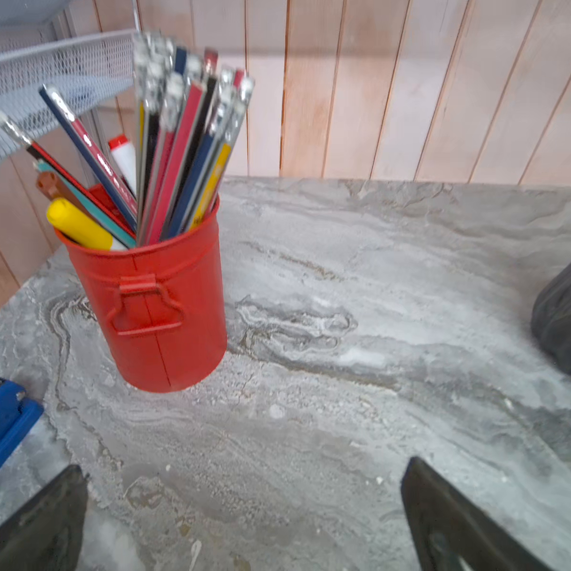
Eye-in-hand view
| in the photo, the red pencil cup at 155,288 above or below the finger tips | above |
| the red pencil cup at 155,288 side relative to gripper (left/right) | left |
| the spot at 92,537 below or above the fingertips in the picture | below |
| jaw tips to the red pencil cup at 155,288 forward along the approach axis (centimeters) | 8.7 |
